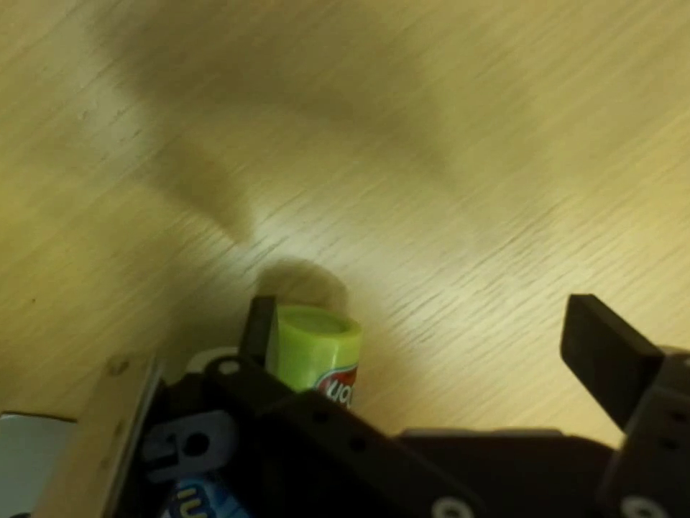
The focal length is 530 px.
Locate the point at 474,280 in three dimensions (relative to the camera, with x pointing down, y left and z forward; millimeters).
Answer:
(10, -57, 234)

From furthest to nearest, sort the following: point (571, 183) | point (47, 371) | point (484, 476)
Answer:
1. point (571, 183)
2. point (47, 371)
3. point (484, 476)

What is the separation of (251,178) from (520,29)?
114 millimetres

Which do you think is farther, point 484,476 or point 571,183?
point 571,183

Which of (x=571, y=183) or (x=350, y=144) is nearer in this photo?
(x=350, y=144)

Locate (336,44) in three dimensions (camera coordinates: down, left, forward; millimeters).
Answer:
(-76, 3, 187)

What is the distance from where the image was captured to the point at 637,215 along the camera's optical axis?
0.241 meters

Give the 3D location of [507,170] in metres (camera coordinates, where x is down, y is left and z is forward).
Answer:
(-0.036, -0.066, 0.218)

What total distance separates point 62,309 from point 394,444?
163 mm

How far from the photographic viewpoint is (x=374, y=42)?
0.189 m

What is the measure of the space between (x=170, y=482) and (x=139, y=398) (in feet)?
0.076

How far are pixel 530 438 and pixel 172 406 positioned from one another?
0.071m

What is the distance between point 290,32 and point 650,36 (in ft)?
0.468

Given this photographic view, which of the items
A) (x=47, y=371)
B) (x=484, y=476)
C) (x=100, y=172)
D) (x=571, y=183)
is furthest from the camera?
(x=571, y=183)

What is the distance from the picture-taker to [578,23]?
20.3cm

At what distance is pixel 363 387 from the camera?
24.2 centimetres

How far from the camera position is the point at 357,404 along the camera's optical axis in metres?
0.245

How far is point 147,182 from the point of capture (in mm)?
189

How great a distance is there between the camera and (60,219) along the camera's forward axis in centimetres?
18.7

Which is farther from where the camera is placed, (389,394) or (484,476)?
(389,394)

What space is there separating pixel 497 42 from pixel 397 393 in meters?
0.155

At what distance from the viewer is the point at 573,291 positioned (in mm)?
248

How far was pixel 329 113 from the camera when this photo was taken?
7.67 inches
